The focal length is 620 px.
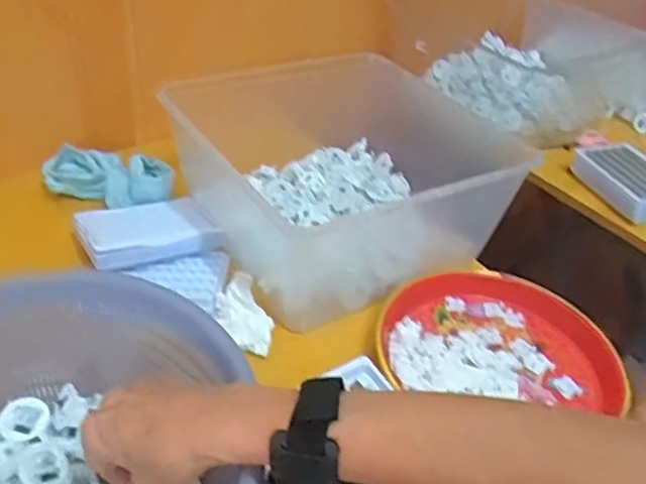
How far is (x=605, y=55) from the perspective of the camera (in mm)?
1030

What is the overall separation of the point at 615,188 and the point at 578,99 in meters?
0.243

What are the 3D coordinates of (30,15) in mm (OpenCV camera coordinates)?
(-324, -251, 683)

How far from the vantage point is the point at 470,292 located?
2.105ft

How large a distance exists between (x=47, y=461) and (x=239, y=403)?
18.0cm

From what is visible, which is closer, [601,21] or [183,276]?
[183,276]

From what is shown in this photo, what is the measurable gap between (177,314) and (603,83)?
933 mm

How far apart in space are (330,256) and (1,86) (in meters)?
0.438

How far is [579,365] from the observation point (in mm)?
588

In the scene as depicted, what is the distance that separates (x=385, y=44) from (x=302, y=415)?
0.758 metres

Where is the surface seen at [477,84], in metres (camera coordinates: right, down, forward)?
(0.242, -0.247, 0.962)

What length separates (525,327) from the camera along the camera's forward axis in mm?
620

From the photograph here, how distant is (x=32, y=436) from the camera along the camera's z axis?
438mm

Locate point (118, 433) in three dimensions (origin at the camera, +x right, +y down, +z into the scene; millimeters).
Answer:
(-117, 110, 353)

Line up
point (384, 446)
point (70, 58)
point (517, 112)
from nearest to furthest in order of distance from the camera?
point (384, 446) < point (70, 58) < point (517, 112)

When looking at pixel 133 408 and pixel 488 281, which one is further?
pixel 488 281

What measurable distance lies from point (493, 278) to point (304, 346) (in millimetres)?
215

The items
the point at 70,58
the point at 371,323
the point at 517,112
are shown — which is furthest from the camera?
the point at 517,112

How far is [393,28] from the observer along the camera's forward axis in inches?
35.61

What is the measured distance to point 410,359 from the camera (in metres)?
0.556

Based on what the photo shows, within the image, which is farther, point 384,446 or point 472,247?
point 472,247

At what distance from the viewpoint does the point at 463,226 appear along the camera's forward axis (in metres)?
0.682

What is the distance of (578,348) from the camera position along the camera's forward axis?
0.604 metres
